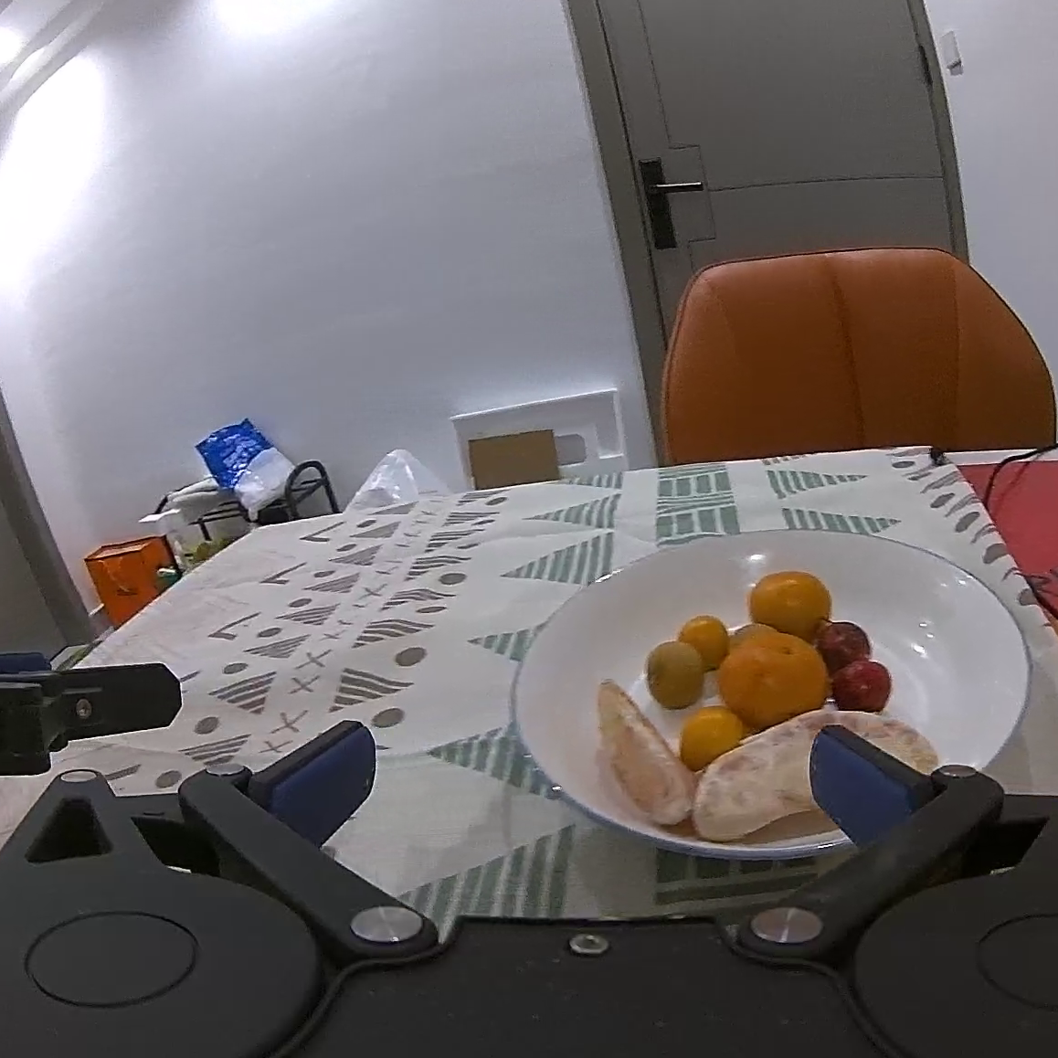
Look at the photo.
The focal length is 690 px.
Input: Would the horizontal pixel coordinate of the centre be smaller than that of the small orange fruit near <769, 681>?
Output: yes
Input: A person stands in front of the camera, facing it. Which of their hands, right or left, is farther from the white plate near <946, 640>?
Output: right
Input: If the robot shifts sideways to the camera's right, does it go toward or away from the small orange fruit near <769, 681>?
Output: toward
